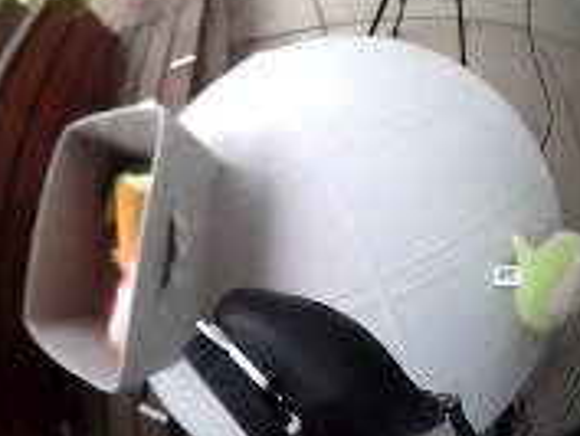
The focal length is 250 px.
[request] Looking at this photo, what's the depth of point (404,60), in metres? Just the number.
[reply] 0.39
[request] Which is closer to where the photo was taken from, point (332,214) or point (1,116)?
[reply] point (332,214)
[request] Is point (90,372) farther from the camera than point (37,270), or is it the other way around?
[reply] point (37,270)
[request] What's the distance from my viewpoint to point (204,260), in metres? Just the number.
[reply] 0.36
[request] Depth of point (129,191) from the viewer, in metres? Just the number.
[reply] 0.33
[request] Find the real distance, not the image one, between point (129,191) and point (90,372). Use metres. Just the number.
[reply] 0.26
